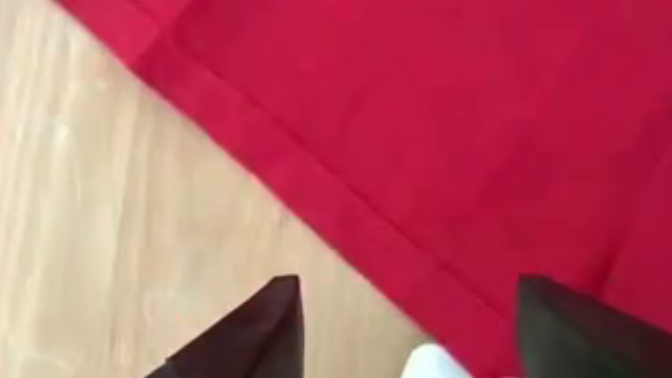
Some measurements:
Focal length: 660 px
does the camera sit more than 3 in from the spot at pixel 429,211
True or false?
true

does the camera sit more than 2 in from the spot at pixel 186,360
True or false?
true

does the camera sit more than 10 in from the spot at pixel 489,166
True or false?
false

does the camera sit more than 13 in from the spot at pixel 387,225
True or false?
false

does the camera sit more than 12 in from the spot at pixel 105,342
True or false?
false

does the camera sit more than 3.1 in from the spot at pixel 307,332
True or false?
true

